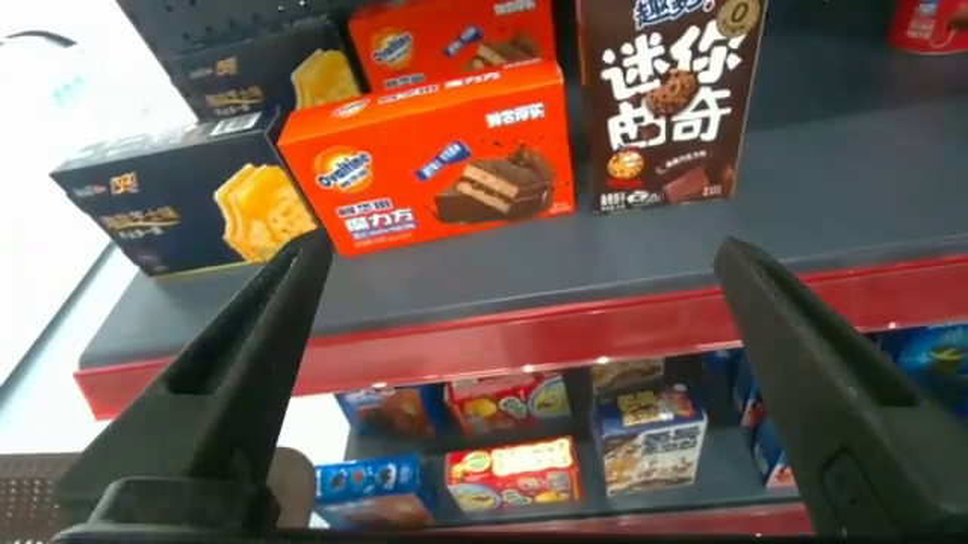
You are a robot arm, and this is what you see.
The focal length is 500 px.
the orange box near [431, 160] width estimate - 10.4 cm.
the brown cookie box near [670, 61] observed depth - 26.3 cm.
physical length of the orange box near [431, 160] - 17.3 cm.
